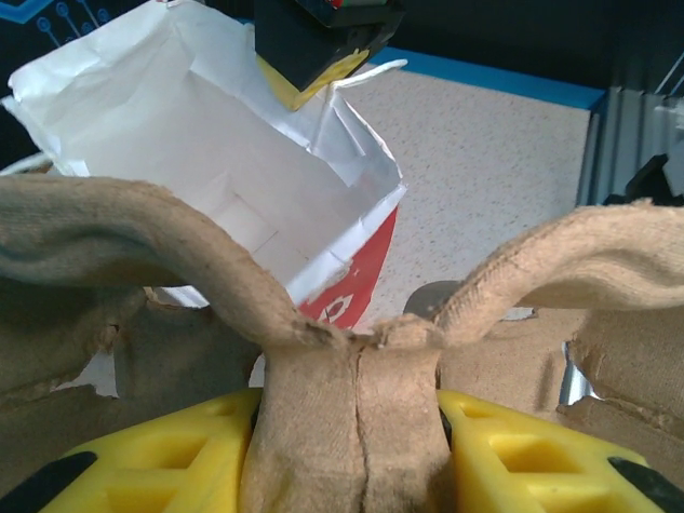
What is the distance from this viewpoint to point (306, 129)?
27.1 centimetres

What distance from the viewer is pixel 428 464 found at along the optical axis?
6.1cm

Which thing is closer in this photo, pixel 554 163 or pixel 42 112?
pixel 42 112

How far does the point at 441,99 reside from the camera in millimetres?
628

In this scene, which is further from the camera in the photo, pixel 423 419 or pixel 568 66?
pixel 568 66

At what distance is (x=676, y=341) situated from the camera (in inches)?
3.76

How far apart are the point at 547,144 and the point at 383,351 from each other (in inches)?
23.75

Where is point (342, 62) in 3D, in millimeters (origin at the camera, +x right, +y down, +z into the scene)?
(0, -104, 225)

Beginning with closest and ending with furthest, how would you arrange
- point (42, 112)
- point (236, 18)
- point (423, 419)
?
point (423, 419), point (42, 112), point (236, 18)

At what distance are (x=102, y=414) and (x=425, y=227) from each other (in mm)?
453

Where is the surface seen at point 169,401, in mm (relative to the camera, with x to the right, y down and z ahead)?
(-41, 34, 99)

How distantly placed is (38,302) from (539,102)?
677mm

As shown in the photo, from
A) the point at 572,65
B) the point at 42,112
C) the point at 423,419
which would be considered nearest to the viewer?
the point at 423,419

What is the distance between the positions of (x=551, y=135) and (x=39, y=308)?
0.632 metres

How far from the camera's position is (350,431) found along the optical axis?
60 millimetres

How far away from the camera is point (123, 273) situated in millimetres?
73

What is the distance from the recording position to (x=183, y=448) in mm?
71

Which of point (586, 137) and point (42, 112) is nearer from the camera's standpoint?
point (42, 112)

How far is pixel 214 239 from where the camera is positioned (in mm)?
59

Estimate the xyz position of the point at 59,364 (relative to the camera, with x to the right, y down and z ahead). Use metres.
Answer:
(-0.063, 0.024, 0.093)

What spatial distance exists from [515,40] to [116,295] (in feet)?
2.274

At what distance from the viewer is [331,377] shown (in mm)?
62

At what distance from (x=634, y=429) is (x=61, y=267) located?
129 mm
